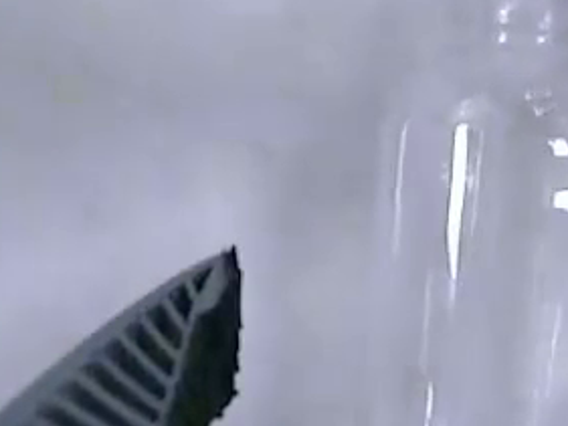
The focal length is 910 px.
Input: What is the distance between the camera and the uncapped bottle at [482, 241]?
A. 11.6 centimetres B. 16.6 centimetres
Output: B. 16.6 centimetres
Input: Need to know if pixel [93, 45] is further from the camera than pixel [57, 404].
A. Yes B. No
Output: A. Yes
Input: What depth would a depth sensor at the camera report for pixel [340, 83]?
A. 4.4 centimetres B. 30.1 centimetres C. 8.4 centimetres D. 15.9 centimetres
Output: D. 15.9 centimetres
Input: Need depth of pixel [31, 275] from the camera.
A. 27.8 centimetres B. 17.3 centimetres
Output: B. 17.3 centimetres
